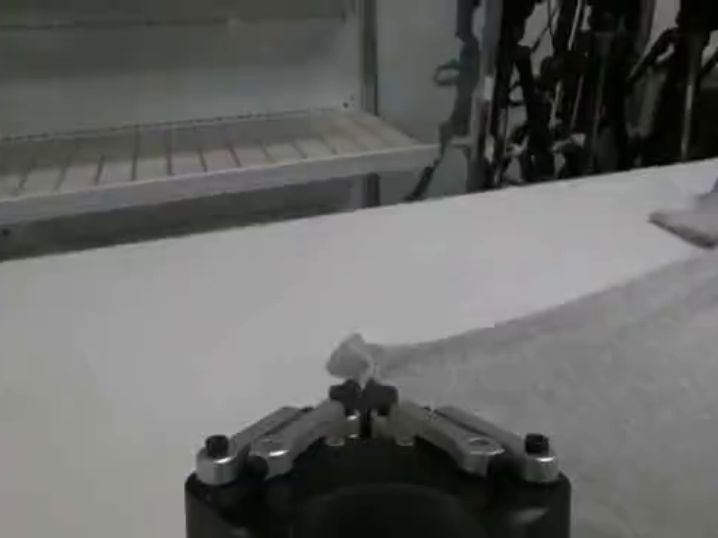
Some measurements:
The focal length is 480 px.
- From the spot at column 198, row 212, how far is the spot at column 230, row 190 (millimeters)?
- about 373 mm
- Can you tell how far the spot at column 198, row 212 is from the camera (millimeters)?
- about 1126 mm
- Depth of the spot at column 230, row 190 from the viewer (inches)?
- about 31.2 in
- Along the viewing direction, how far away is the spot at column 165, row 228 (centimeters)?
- about 110.6 cm
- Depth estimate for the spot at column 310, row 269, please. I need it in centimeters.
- about 38.0 cm
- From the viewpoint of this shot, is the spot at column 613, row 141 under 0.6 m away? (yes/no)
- no
